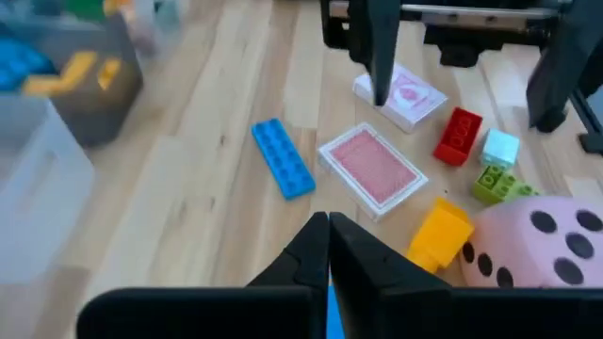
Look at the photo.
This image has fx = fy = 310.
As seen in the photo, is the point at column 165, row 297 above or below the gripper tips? below
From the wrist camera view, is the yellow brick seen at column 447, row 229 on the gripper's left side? no
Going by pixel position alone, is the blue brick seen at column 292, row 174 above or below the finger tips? above
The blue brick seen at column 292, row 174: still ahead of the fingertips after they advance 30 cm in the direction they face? no
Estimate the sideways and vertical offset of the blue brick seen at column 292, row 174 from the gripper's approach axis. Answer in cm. left: 2.2 cm; down: 4.9 cm
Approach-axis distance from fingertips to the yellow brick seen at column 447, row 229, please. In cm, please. 11.3 cm
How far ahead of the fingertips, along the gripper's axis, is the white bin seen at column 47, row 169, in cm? 13.1 cm
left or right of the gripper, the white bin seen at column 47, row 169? left
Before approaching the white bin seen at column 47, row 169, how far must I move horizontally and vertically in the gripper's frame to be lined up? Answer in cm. left: 21.6 cm; down: 2.6 cm
